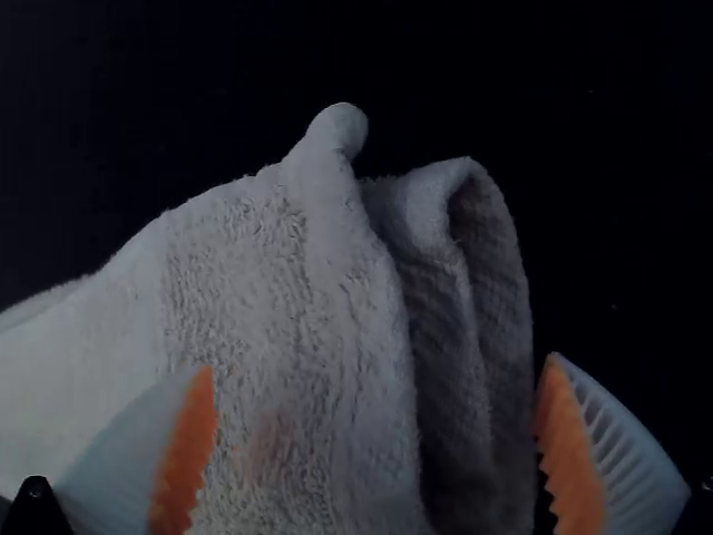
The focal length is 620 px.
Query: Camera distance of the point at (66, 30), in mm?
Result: 264
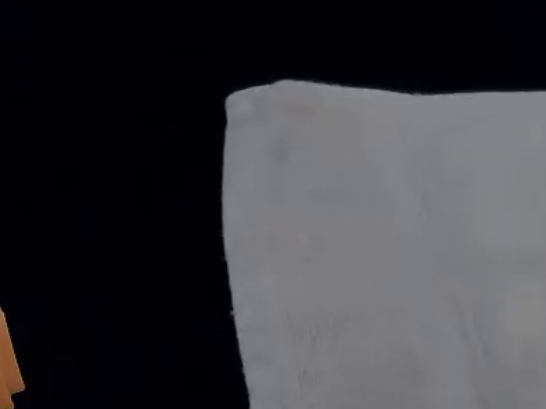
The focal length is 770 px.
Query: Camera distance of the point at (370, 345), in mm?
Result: 260
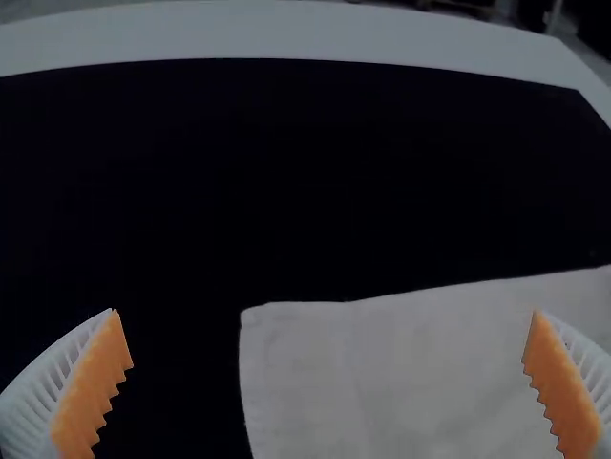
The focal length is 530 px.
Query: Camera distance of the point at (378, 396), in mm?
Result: 363
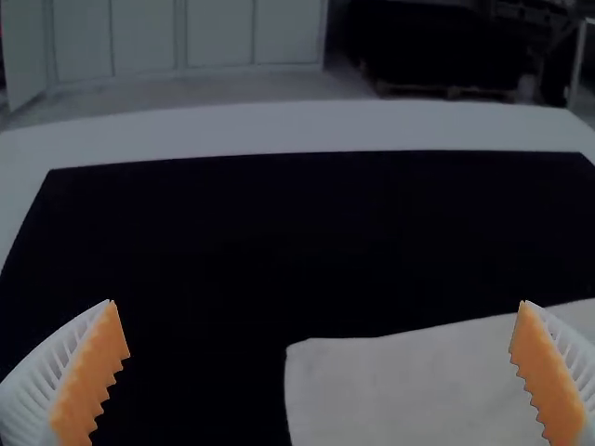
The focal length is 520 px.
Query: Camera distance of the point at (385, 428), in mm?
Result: 398
